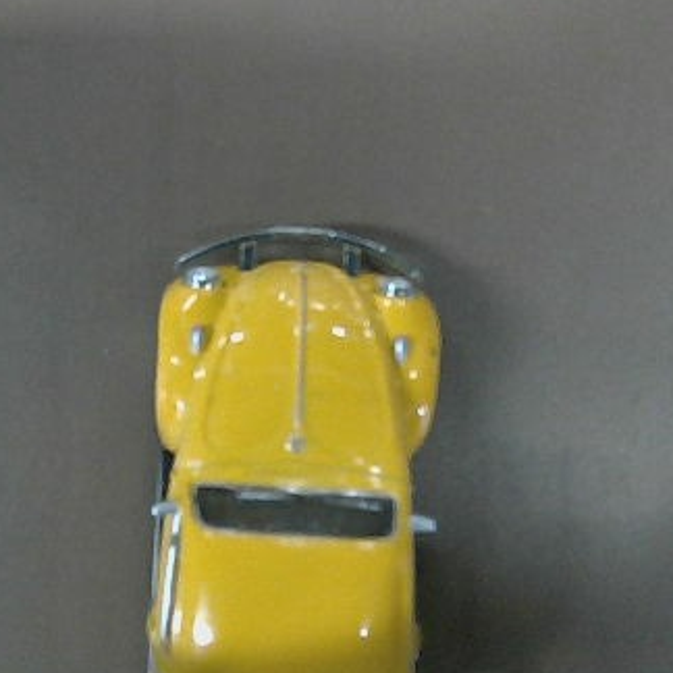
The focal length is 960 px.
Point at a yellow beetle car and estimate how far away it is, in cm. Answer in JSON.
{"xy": [298, 331], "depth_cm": 15.1}
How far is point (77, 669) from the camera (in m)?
0.188
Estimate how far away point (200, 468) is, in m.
0.148
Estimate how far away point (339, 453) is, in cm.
14.6
